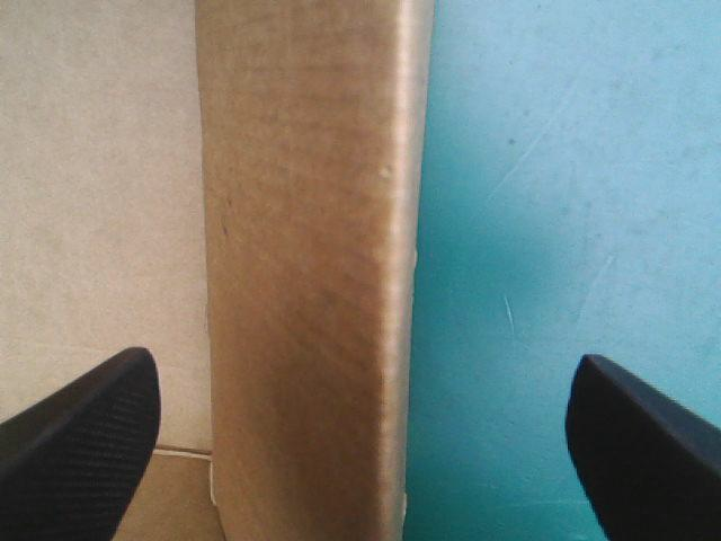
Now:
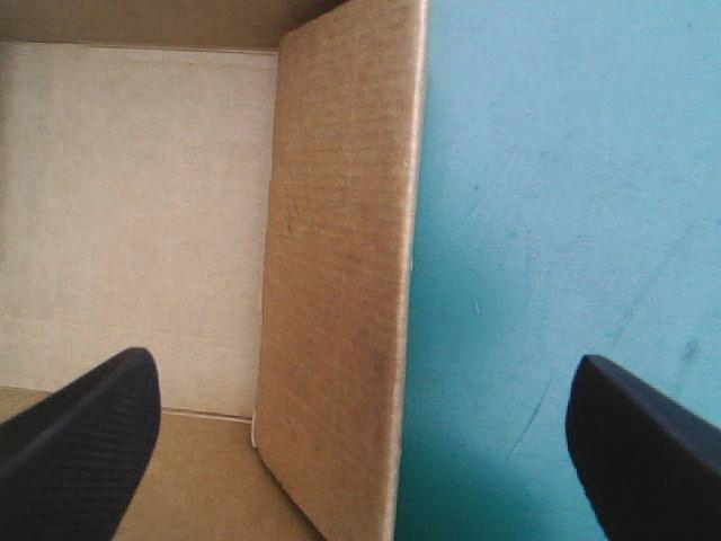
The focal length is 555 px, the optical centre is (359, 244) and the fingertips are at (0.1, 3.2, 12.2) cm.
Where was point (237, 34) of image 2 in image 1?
out of view
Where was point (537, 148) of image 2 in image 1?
[608, 76]
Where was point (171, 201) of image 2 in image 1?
[72, 171]
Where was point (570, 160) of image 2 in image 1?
[657, 95]
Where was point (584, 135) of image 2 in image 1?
[681, 54]
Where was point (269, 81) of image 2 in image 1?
out of view
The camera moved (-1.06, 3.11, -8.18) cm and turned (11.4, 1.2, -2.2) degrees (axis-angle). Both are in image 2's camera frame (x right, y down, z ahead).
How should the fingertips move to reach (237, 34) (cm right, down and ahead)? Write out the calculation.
Same point in image 1: out of view, so can't triangulate
Depth by eye ≈ 25.2 cm
Right of the camera = (x − centre x) × depth ÷ focal length = (237 − 359) × 25.2 ÷ 555 = -5.5 cm
Down from the camera = (y − centre y) × depth ÷ focal length = (34 − 244) × 25.2 ÷ 555 = -9.5 cm
Offset = (right, down, depth) − fingertips = (-5.5, -9.5, 25.2) − (0.1, 3.2, 12.2) = (-5.6, -12.7, 13.0) cm
Between the fingers? no
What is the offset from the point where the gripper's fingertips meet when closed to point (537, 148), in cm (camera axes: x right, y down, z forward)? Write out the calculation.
Same point in image 1: (608, 76)
Lens distortion: small
With the camera's turn undone = (608, 76) rotated by (-11.4, -1.2, 2.2) degrees = (589, 201)
Shift in y = 201 − 148 = 53 px
Pixels from centre = 201 − 244 = -43 px
Depth = (focal length × move down − pixels from centre × move ahead) ÷ shift = (555 × 3.11 − (-43) × (-8.18)) ÷ 53 = (1726.05 − 351.74) ÷ 53 = 1374.31 ÷ 53 = 25.9 cm
Right of the camera = (x − centre x) × depth ÷ focal length = (537 − 359) × 25.9 ÷ 555 = 8.3 cm
Down from the camera = (y − centre y) × depth ÷ focal length = (148 − 244) × 25.9 ÷ 555 = -4.5 cm
Offset = (right, down, depth) − fingertips = (8.3, -4.5, 25.9) − (0.1, 3.2, 12.2) = (8.2, -7.7, 13.7) cm
Between the fingers? no
